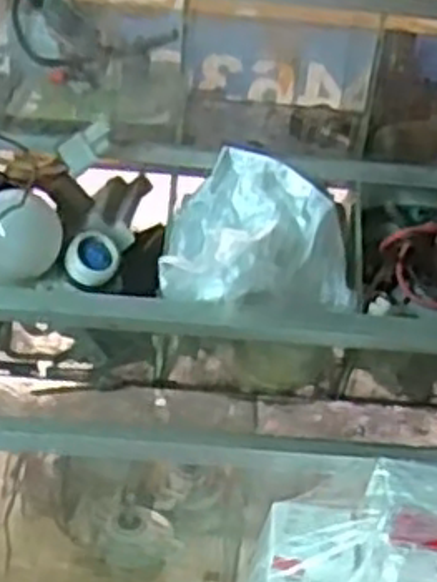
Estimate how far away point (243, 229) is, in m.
0.473
